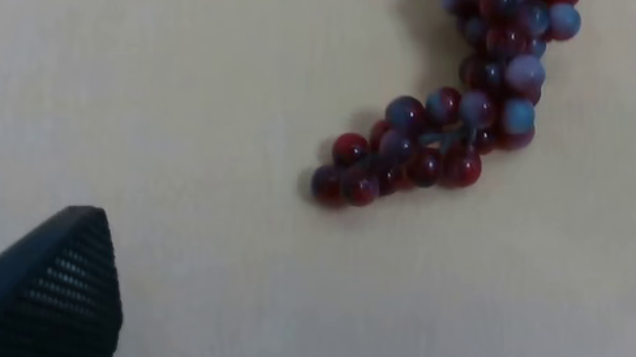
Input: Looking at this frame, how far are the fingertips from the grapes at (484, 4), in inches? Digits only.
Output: 10.6
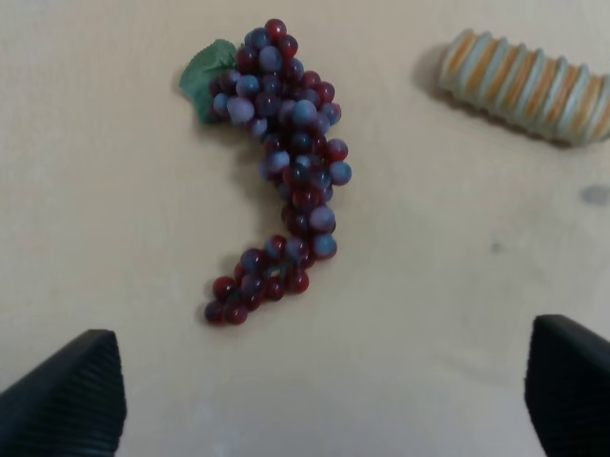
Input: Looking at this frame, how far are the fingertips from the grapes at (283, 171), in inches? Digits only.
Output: 12.1
